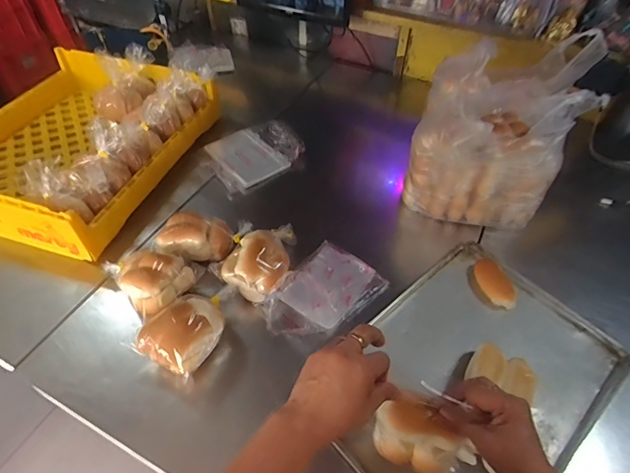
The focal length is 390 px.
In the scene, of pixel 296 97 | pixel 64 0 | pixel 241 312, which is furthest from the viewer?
pixel 64 0

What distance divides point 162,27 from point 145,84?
568 mm

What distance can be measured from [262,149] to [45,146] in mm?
545

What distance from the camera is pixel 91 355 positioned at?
0.635m

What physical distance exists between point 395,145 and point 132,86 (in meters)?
0.786

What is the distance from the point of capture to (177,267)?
68.1 cm

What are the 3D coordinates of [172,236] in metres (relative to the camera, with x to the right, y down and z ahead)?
(-0.259, 0.000, 0.711)

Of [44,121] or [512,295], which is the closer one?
[512,295]

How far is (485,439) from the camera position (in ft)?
1.301

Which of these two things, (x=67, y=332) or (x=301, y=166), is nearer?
(x=67, y=332)

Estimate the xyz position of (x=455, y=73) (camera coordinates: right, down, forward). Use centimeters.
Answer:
(29.8, -34.7, 83.7)

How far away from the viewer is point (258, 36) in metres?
1.395

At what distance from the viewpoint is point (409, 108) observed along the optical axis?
1326mm

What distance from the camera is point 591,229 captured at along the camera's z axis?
2.854 feet

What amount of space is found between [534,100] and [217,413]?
2.785 ft

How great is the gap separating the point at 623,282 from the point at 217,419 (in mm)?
805

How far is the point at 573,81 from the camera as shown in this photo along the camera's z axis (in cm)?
76.9

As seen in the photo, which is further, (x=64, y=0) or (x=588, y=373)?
(x=64, y=0)

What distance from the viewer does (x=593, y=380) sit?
62.1cm

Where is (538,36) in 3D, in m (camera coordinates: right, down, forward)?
(0.601, -0.535, 1.054)

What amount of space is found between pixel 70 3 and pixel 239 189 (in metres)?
1.324

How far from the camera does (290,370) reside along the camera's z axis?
0.657 meters

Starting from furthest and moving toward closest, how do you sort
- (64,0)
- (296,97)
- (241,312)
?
(64,0)
(296,97)
(241,312)
